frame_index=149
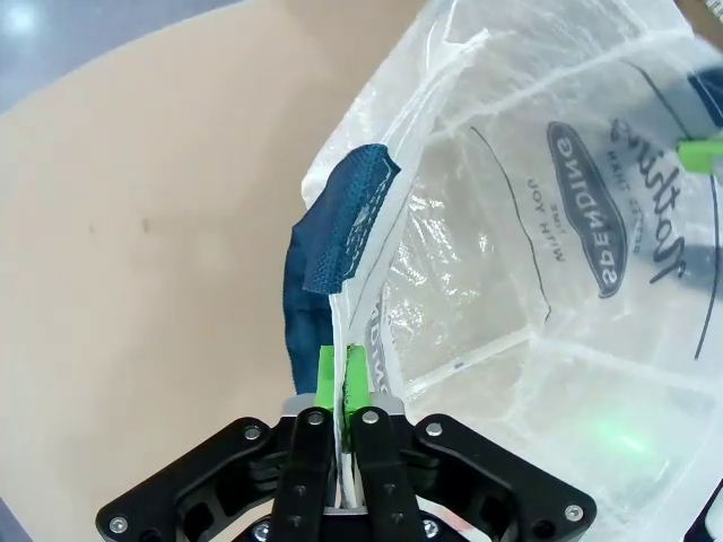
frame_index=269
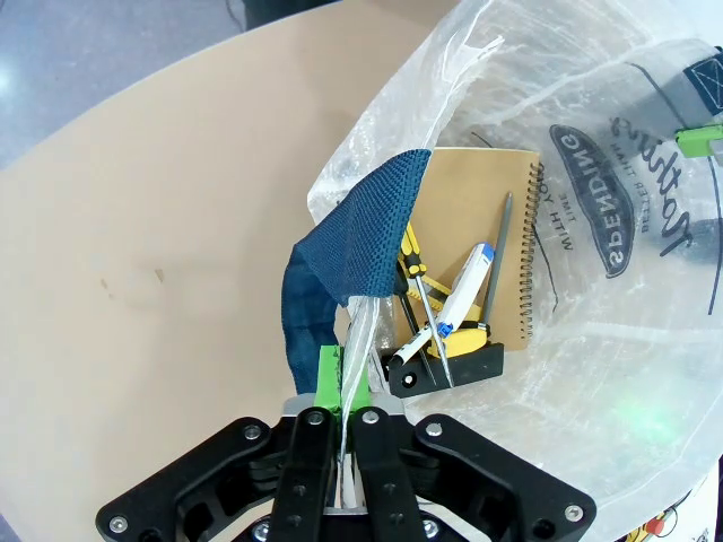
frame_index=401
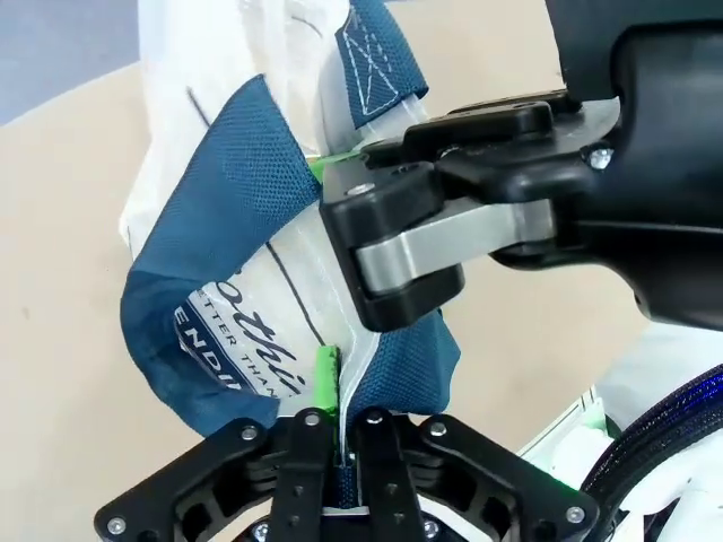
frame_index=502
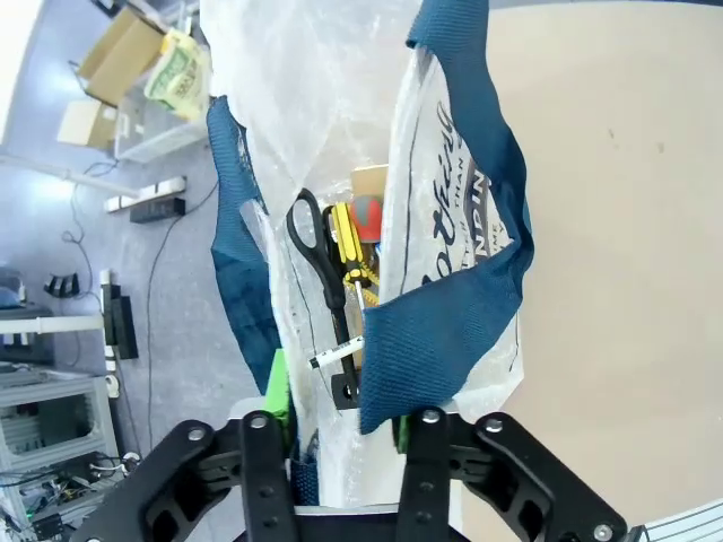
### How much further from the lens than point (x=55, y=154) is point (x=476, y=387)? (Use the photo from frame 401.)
~151 millimeters.

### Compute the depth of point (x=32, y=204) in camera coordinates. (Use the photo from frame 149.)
~310 millimeters.

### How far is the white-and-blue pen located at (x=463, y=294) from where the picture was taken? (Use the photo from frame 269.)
~243 millimeters.

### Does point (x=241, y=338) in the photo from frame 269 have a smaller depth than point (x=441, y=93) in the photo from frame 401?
Yes.

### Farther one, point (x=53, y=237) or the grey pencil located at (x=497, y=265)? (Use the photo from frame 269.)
Point (x=53, y=237).

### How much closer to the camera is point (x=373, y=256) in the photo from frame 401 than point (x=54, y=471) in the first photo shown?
251 millimeters.

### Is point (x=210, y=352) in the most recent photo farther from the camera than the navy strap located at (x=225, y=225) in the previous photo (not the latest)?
Yes.

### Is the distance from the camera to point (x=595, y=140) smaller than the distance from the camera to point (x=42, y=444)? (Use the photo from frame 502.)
Yes.

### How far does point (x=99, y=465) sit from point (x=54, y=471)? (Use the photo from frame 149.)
~67 millimeters.

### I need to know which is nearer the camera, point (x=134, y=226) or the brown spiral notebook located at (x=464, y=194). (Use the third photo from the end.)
The brown spiral notebook located at (x=464, y=194).

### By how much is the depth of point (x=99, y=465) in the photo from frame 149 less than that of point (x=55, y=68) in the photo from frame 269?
539 millimeters.

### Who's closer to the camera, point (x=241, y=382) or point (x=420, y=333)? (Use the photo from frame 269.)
Point (x=420, y=333).

